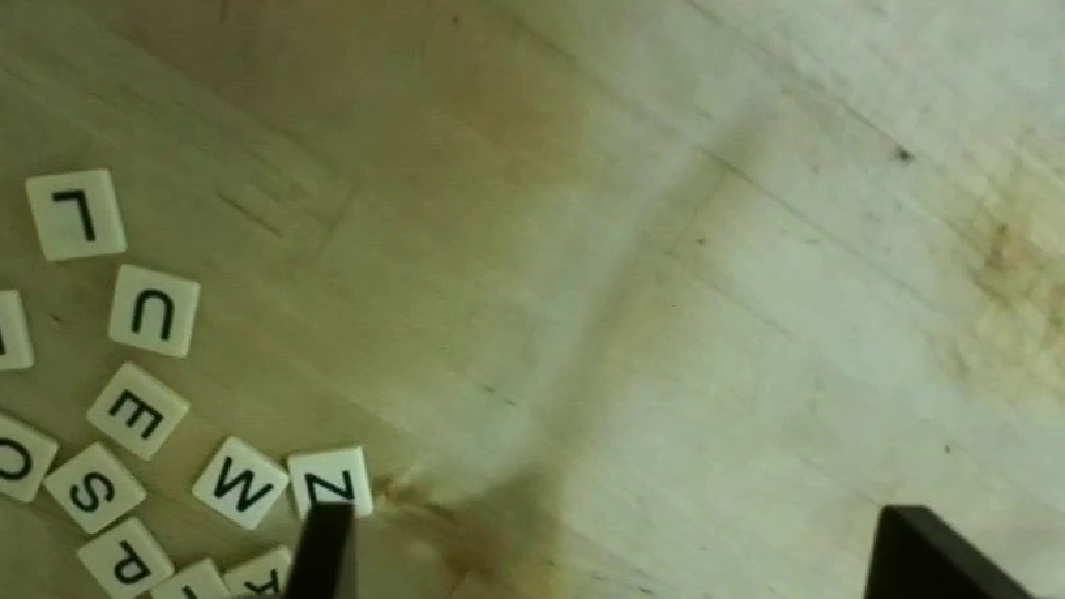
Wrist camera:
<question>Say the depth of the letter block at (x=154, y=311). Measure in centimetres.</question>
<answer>22.4 centimetres.</answer>
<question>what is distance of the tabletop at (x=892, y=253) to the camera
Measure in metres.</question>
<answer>0.222 metres.</answer>
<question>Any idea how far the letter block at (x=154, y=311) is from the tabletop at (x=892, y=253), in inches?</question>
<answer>6.8 inches.</answer>
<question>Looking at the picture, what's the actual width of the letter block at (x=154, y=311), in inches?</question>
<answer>0.8 inches.</answer>
